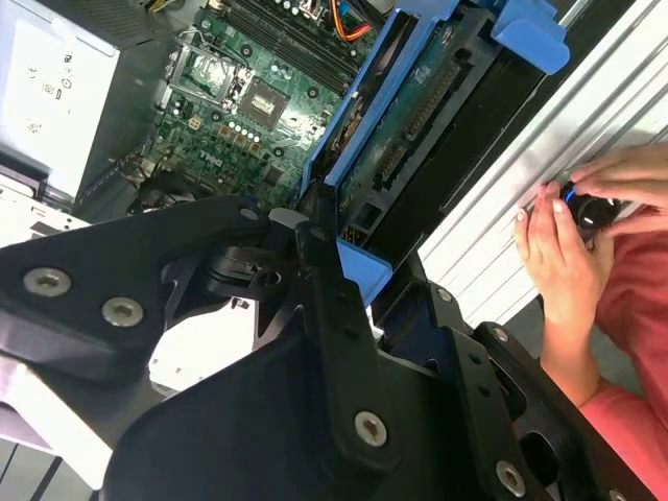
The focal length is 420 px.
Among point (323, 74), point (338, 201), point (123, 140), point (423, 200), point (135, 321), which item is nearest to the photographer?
point (135, 321)

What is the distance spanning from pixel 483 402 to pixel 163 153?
0.458 metres

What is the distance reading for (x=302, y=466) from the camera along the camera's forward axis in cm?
6.1

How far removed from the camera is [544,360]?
25.17 inches

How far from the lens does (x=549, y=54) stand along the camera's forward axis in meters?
0.099

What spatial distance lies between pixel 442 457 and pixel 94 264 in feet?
0.227

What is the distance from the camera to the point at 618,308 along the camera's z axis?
0.697m

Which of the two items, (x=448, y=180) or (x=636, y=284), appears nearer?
(x=448, y=180)

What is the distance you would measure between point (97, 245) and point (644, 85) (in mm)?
541

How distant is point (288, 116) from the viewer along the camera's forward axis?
436 mm

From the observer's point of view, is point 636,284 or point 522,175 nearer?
point 522,175

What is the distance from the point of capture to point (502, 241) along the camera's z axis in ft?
1.771

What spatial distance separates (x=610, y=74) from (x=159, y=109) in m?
0.472

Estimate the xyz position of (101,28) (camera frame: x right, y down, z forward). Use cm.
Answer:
(-15.9, -15.2, 28.3)

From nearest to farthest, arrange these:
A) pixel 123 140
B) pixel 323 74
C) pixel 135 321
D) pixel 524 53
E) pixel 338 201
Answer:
pixel 135 321 → pixel 524 53 → pixel 338 201 → pixel 123 140 → pixel 323 74

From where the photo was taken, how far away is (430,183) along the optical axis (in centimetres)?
12.0

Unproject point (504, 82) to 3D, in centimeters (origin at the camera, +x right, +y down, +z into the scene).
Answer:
(4.4, -4.3, 10.6)

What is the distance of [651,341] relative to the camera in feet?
2.059

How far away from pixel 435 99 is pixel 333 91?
329 millimetres

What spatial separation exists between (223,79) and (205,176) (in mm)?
112

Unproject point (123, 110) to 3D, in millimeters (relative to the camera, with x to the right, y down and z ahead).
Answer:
(-172, -114, 339)

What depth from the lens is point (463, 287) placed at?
1.909ft
